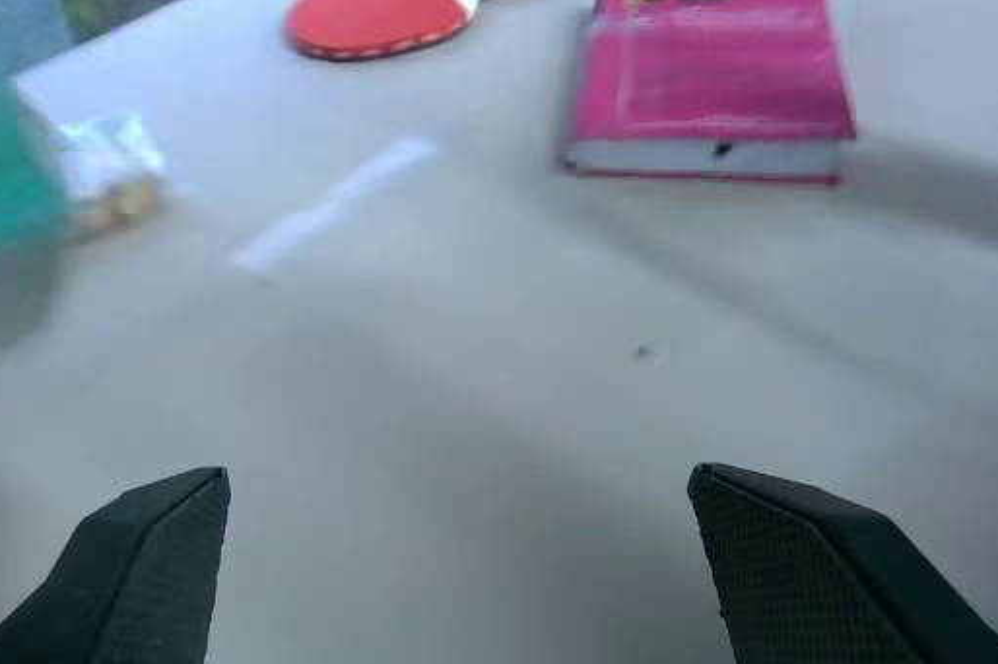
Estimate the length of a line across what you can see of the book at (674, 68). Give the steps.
Real size ≈ 15.0 cm
Edge pixels: (580, 65), (842, 74)
Size in the image = √((842 − 580)² + (74 − 65)²) = 262 px
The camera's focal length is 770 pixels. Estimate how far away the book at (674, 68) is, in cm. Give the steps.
Distance = focal length × real size ÷ size in the image = 770 × 15.0 ÷ 262 = 44.1 cm
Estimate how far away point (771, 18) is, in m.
0.482
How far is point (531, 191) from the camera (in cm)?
43.7
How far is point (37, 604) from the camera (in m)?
0.065
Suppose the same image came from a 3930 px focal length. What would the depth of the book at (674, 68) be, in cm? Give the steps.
Distance = focal length × real size ÷ size in the image = 3930 × 15.0 ÷ 262 = 225.0 cm
